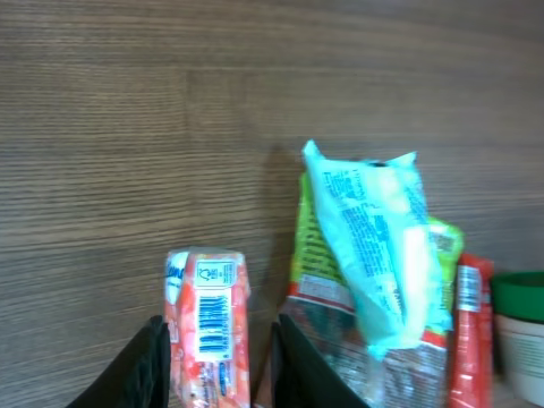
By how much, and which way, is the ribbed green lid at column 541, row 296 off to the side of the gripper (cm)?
right by 21 cm
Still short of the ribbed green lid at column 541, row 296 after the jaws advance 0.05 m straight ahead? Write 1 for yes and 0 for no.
1
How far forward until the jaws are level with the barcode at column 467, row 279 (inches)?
6 in
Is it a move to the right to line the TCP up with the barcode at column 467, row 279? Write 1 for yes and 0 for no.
1
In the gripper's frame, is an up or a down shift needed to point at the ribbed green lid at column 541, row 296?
down
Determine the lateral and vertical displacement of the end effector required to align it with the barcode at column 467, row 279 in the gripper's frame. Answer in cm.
right by 18 cm, then down by 10 cm
